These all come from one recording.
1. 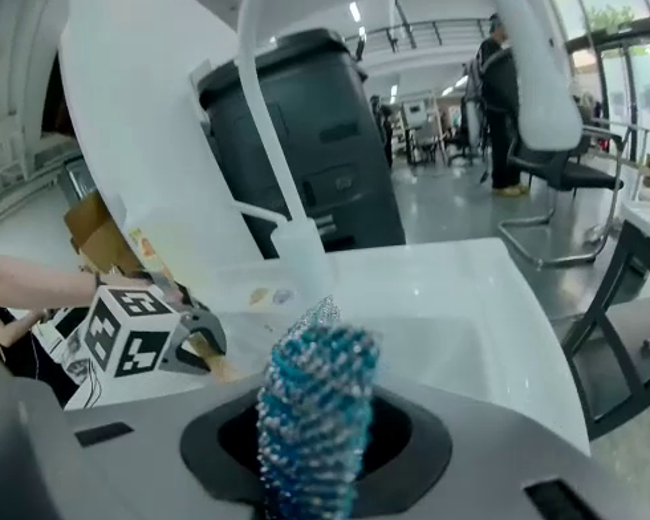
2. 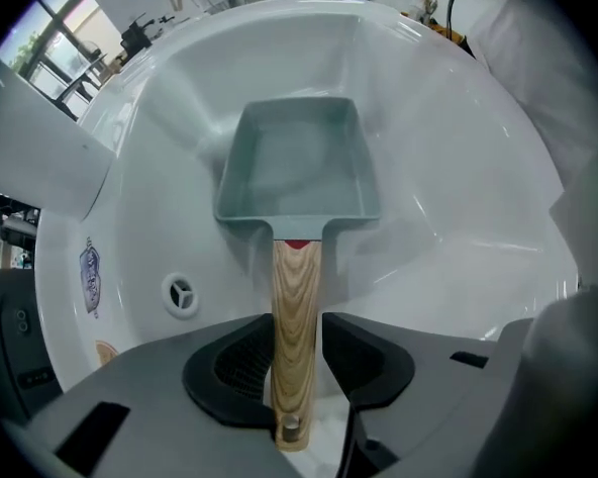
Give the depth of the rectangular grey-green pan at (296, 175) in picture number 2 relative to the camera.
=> The rectangular grey-green pan at (296, 175) in picture number 2 sits about 6in away.
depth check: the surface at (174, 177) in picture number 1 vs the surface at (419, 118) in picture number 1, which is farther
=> the surface at (419, 118) in picture number 1
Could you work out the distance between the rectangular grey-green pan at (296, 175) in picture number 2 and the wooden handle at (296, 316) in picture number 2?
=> Around 5in.
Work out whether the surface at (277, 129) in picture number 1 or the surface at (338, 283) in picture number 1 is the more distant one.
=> The surface at (277, 129) in picture number 1 sits farther back.
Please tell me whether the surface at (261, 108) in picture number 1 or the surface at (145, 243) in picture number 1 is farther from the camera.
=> The surface at (145, 243) in picture number 1 lies farther out.
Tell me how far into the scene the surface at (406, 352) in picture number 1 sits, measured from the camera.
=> I'd say 7in.
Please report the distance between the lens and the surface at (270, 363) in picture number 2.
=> The depth is 3in.
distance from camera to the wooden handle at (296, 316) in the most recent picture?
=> Depth: 4in.
